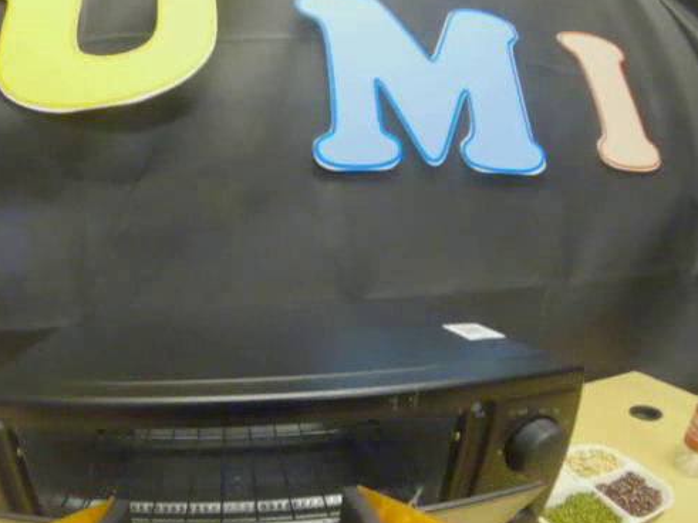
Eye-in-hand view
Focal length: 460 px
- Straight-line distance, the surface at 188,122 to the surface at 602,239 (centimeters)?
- ~66.1 centimeters.
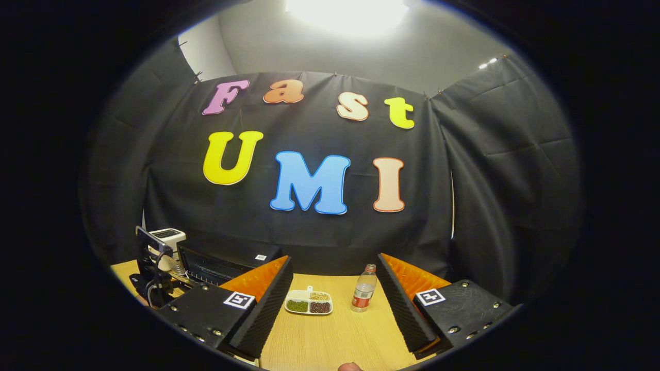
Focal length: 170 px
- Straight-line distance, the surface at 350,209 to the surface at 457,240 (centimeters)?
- ~65.0 centimeters.
